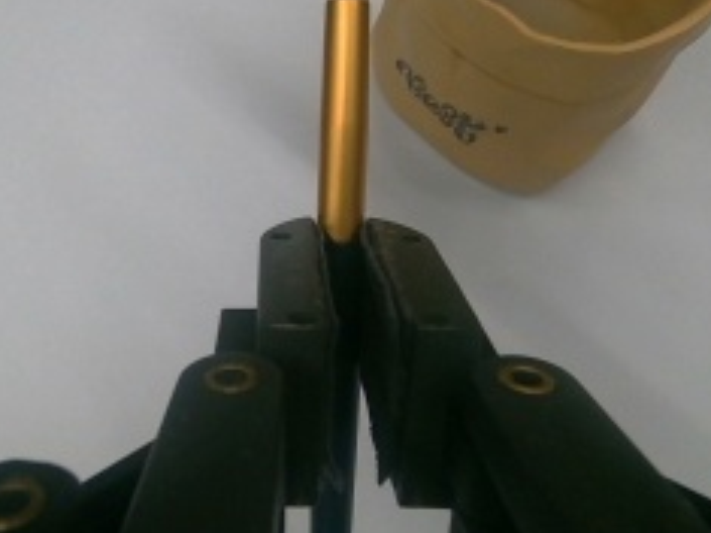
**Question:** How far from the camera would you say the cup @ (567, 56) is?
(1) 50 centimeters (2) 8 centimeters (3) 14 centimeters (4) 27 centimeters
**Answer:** (3) 14 centimeters

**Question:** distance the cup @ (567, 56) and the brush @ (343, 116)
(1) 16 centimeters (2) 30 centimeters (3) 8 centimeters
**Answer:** (3) 8 centimeters

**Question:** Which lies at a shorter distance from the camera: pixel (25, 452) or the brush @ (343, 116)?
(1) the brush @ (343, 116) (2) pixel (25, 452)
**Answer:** (1) the brush @ (343, 116)

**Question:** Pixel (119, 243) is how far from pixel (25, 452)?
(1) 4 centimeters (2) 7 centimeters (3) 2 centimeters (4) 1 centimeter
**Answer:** (2) 7 centimeters

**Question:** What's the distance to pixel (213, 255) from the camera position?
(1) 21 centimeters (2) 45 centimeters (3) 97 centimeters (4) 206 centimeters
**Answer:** (1) 21 centimeters

